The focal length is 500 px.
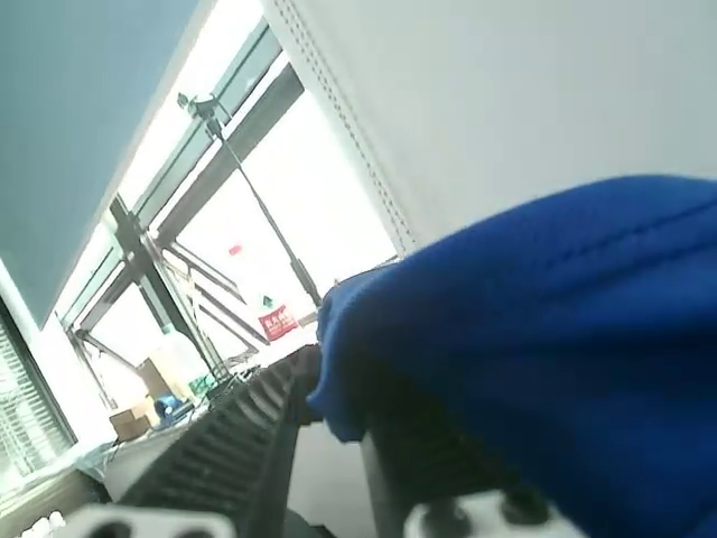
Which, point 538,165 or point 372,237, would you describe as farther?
point 372,237

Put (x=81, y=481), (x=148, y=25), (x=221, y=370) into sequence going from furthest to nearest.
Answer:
(x=81, y=481) > (x=221, y=370) > (x=148, y=25)

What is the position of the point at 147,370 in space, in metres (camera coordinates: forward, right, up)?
(1.443, -0.594, -0.286)

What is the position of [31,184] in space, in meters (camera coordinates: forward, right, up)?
(1.269, -0.811, 0.214)

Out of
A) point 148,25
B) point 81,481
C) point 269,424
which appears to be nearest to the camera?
point 269,424

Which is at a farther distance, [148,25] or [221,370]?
[221,370]

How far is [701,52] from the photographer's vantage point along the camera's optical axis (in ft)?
1.46

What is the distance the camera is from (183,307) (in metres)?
1.50

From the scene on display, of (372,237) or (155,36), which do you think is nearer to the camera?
(155,36)

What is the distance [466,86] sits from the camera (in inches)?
22.61

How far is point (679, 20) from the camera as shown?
0.45 metres

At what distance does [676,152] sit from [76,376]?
2.01 m

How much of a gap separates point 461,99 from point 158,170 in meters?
1.00

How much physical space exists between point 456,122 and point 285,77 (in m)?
0.52

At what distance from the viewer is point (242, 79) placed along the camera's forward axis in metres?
1.01

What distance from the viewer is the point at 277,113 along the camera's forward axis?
1.04 meters

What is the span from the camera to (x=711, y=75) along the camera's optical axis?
0.45m

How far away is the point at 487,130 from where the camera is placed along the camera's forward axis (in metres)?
0.57

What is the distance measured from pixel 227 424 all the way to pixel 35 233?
5.047 ft

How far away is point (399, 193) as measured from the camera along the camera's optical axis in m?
0.67

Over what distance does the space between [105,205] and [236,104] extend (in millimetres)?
380

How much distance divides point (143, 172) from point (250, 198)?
1.407ft

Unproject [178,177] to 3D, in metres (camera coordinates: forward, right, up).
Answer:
(1.306, -0.457, 0.237)
